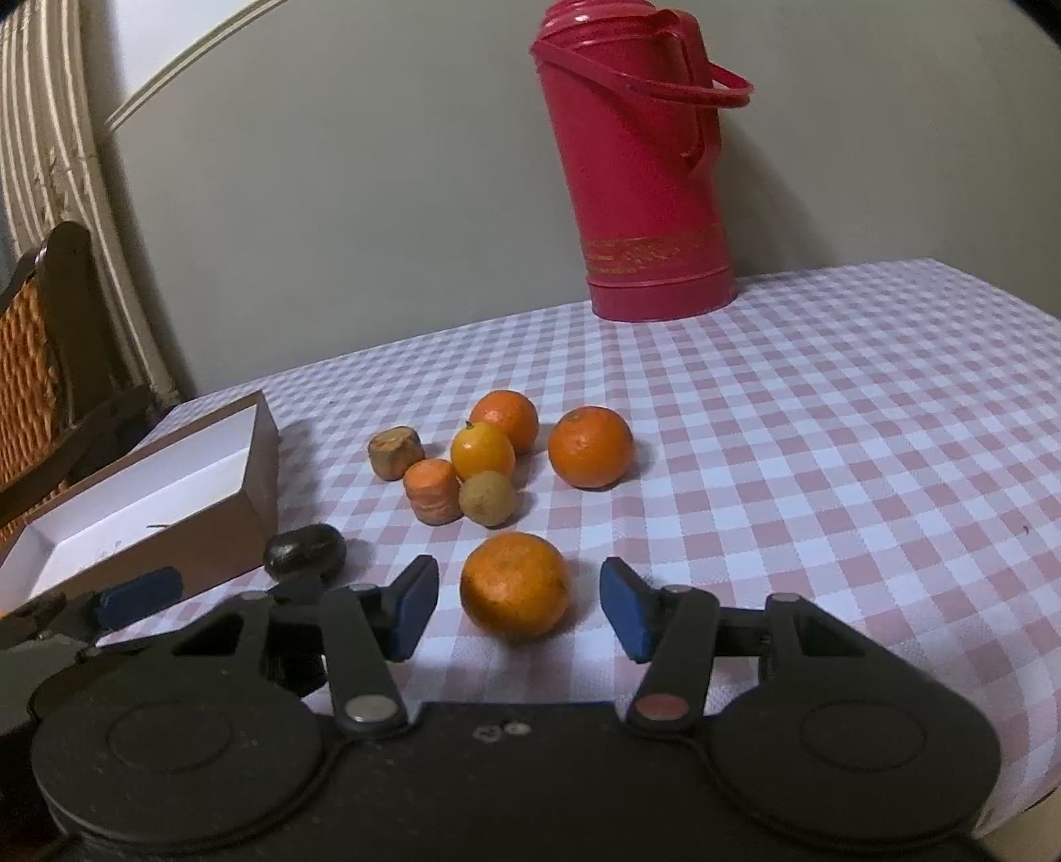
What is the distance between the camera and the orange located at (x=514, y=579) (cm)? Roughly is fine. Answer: That's 13 cm.
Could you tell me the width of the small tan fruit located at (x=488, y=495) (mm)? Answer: Roughly 25 mm.
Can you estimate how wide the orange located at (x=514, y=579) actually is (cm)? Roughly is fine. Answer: Close to 3 cm.
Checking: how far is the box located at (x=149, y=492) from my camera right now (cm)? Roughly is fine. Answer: 37 cm.
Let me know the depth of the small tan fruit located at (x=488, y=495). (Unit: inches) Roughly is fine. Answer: Roughly 9 in from the viewpoint.
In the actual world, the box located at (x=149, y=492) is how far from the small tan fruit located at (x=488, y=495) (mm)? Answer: Straight line: 371 mm.
